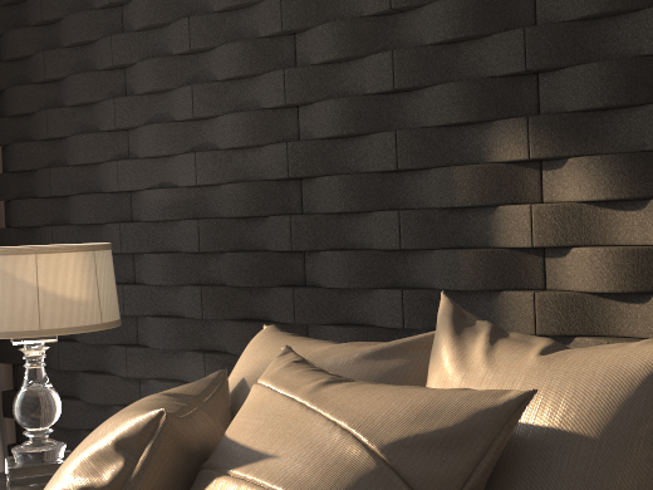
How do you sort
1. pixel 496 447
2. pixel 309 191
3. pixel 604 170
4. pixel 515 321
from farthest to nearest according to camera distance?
1. pixel 309 191
2. pixel 515 321
3. pixel 604 170
4. pixel 496 447

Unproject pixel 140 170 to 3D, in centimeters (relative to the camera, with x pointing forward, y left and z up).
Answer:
(355, 58, 24)

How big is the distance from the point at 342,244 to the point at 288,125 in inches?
15.2

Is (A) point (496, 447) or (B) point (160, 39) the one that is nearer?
(A) point (496, 447)

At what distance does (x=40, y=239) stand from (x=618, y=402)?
2.75m

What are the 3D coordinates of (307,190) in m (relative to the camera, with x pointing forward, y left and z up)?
(3.04, 0.05, 0.15)

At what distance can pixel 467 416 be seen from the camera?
1.63 m

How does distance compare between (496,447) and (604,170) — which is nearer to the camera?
(496,447)

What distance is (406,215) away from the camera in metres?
2.74

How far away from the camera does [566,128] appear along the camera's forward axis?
94.8 inches

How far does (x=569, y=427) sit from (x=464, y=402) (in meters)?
0.18

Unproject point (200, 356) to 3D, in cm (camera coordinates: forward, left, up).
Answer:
(335, 37, -33)

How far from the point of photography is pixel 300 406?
1766 mm

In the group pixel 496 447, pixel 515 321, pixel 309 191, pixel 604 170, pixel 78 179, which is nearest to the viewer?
pixel 496 447

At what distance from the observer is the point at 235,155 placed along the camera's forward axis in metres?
3.24

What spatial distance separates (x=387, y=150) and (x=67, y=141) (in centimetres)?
150

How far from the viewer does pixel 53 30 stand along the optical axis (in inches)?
154

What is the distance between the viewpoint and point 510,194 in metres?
2.54

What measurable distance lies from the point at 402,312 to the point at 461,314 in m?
0.68

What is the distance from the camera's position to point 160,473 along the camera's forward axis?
71.2 inches

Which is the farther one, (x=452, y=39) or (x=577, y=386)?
(x=452, y=39)

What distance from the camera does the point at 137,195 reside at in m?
3.59

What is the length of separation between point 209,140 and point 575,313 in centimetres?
137
